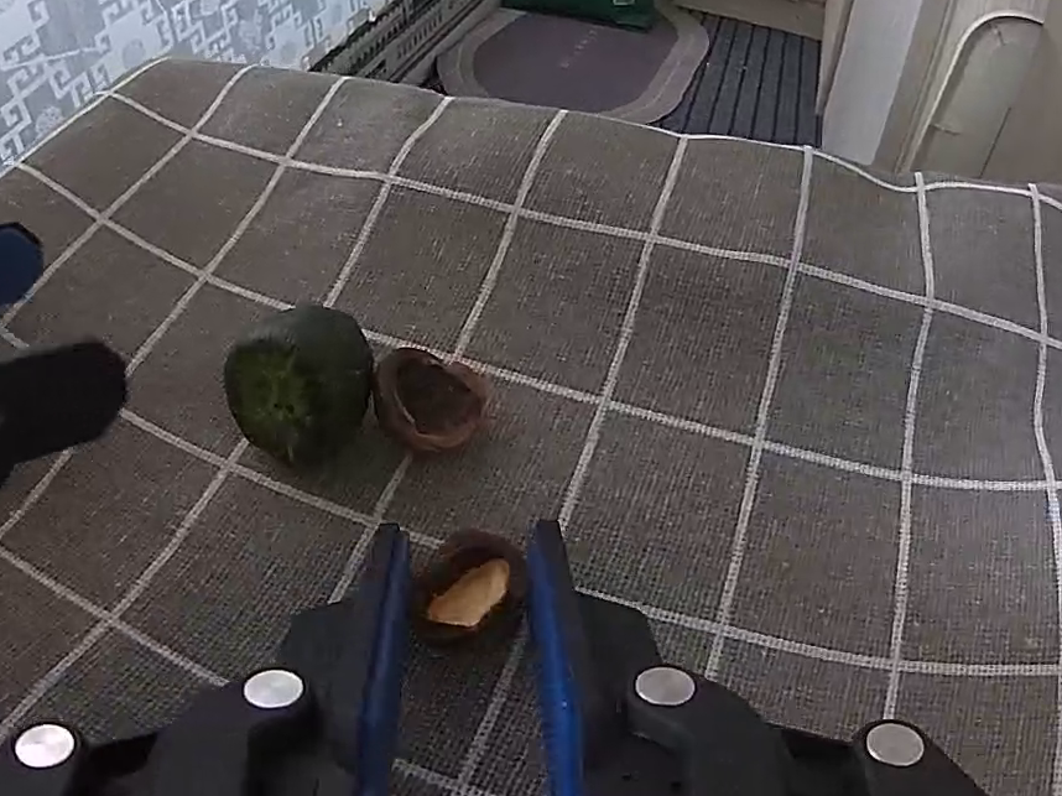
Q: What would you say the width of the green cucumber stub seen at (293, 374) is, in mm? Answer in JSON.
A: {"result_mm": 29}
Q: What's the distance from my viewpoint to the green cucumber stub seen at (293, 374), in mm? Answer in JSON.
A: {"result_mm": 129}
